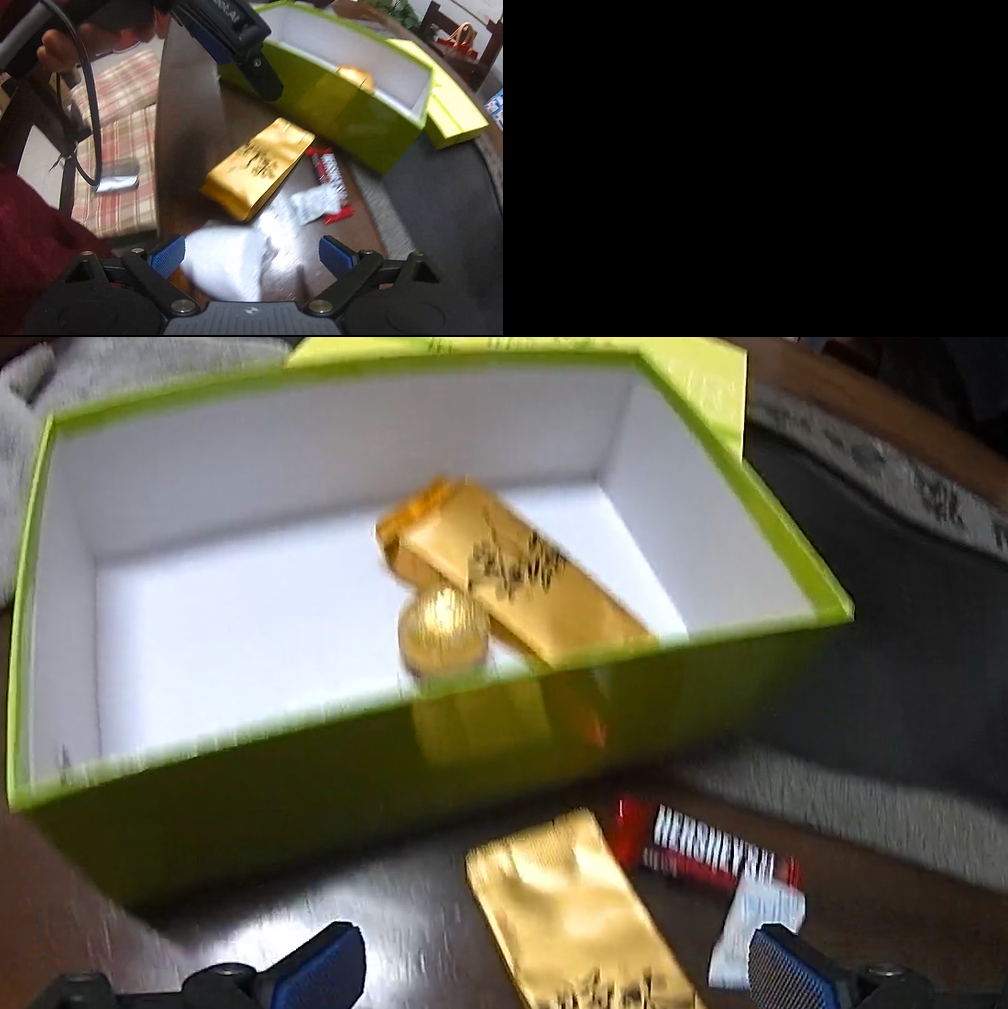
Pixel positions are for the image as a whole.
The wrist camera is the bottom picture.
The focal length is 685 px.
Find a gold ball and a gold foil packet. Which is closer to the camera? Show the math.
Gold ball: pixel (444, 634), depth ~ 27.0 cm
Gold foil packet: pixel (609, 974), depth ~ 23.6 cm
Comparison: 23.6 < 27.0
Answer: gold foil packet
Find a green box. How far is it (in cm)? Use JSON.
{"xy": [454, 754], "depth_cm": 21.6}
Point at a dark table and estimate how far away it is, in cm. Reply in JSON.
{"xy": [380, 891], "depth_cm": 24.7}
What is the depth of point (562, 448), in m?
0.35
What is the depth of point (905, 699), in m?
0.37
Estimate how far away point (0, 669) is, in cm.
23.9
